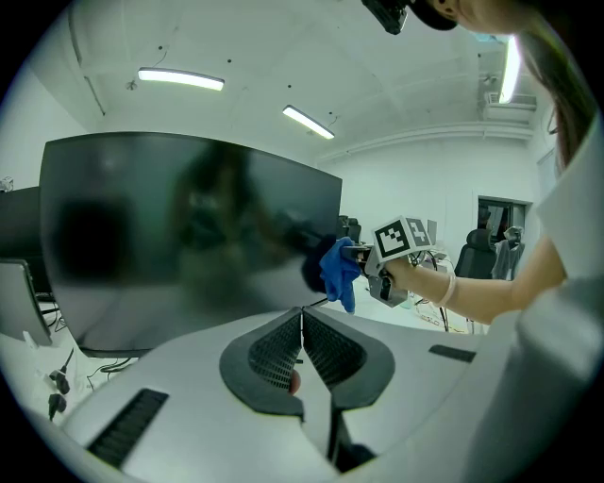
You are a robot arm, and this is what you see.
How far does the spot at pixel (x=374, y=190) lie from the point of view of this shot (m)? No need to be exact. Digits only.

2.83

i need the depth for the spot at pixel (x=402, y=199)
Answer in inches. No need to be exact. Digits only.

96

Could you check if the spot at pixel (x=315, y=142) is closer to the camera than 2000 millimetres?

No.

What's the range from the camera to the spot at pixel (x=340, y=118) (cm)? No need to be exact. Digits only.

246

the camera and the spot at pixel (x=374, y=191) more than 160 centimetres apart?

Yes.

